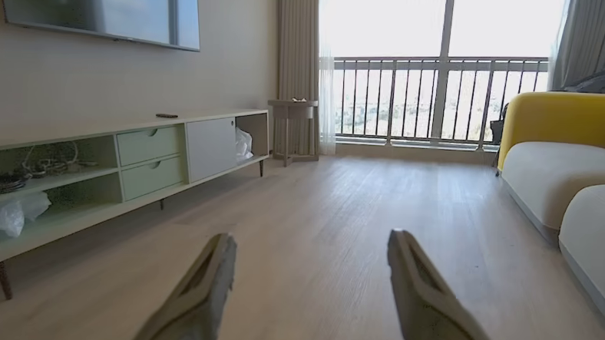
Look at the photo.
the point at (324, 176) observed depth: 284cm.
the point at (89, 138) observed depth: 140cm.
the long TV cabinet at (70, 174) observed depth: 140cm.
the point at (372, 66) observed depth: 359cm.
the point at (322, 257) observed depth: 151cm.
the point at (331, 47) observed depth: 356cm.
